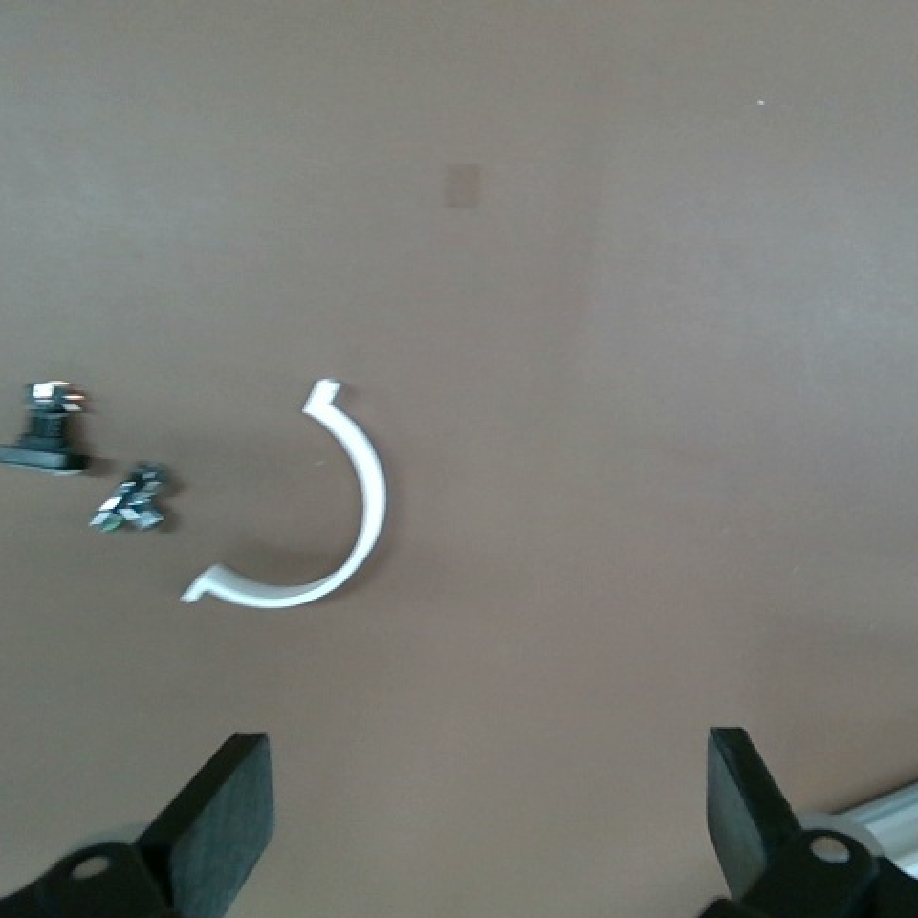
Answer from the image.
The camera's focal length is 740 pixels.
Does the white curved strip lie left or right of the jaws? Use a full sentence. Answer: The lateral correction needed for the white curved strip is to the left.
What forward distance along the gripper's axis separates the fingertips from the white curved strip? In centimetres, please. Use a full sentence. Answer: In the gripper's forward direction, the gap from the tips to the white curved strip measures 38.2 centimetres.
